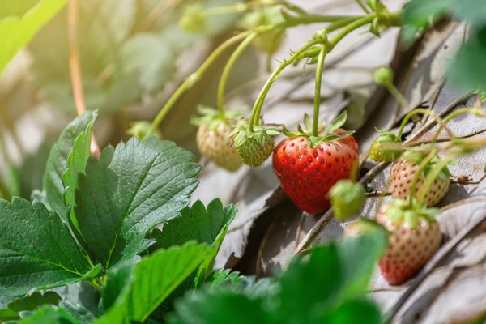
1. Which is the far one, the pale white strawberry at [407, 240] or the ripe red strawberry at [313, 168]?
The ripe red strawberry
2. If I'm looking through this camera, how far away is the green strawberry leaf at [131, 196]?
12 in
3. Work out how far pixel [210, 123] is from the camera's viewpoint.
14 in
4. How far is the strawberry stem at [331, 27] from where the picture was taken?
13 in
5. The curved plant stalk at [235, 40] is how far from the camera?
14 in
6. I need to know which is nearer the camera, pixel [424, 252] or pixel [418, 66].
Pixel [424, 252]
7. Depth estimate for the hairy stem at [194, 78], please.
14 in
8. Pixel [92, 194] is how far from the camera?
12 in
